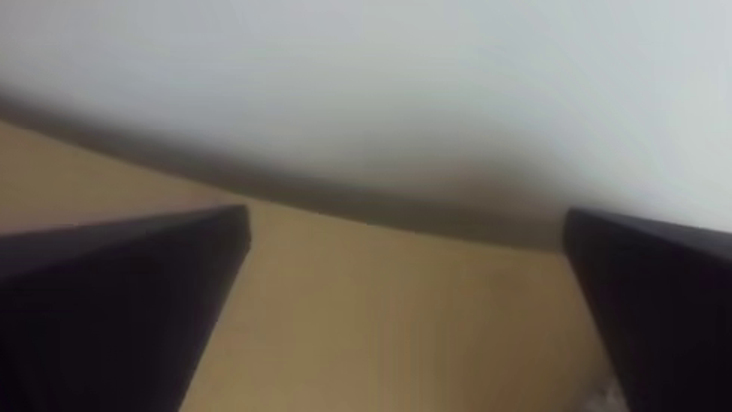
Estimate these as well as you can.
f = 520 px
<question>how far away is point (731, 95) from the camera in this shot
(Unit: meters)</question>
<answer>0.44 m</answer>
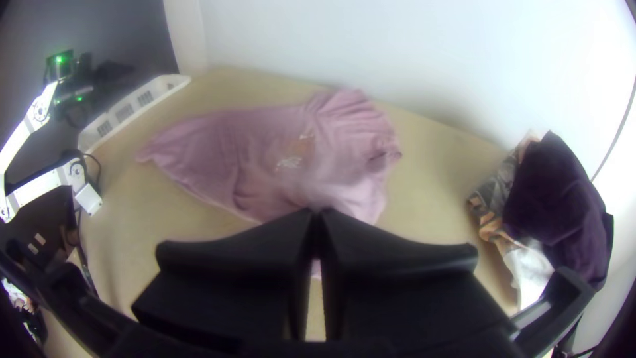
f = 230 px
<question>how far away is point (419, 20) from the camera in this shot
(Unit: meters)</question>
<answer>0.49 m</answer>
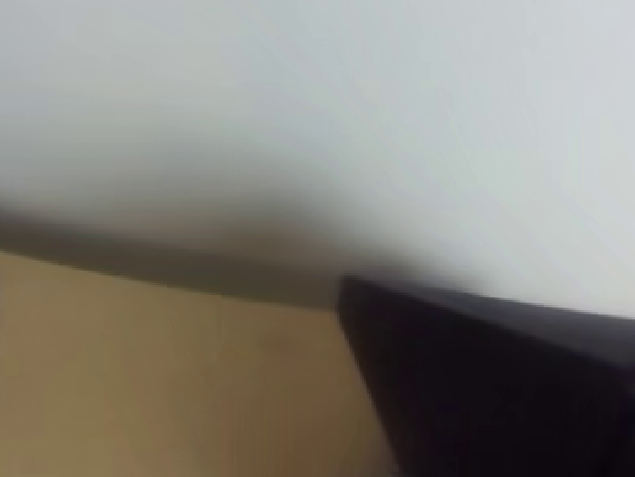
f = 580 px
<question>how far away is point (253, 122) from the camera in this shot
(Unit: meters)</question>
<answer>0.51 m</answer>
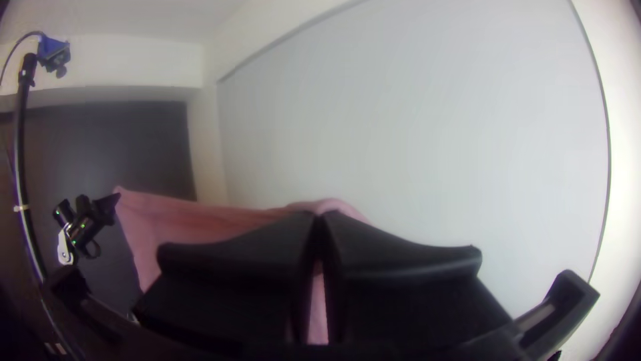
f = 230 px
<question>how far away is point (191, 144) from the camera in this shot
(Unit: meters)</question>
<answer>1.60 m</answer>
